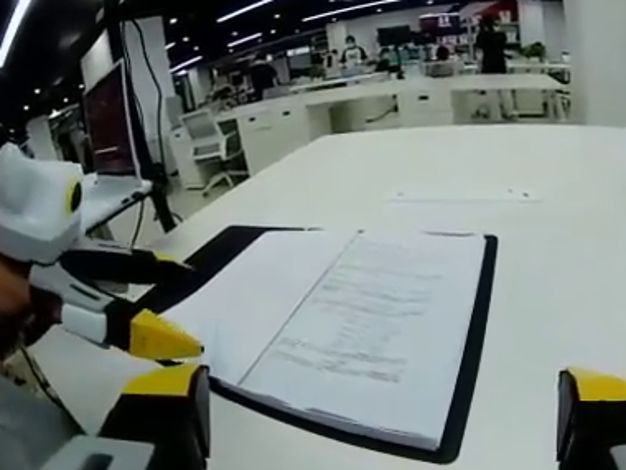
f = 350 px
Prompt: Tell me how far into the scene the spot at pixel 376,437 sits, measured from the camera. No need to be exact.
Response: ~23 cm

Prompt: Camera-to-spot at pixel 509,460 range? No need to be exact.
Response: ~17 cm

Prompt: How far away does the spot at pixel 598,343 sit from the point where this was shot? No need to be exact.
Response: ~22 cm

Prompt: Please tell me the depth of the spot at pixel 518,284 as seen from the camera. No need to be exact.
Response: ~33 cm

Prompt: Estimate how far the spot at pixel 518,284 lies from the spot at pixel 509,460 in the physical scene. No need to be exact.
Response: ~21 cm

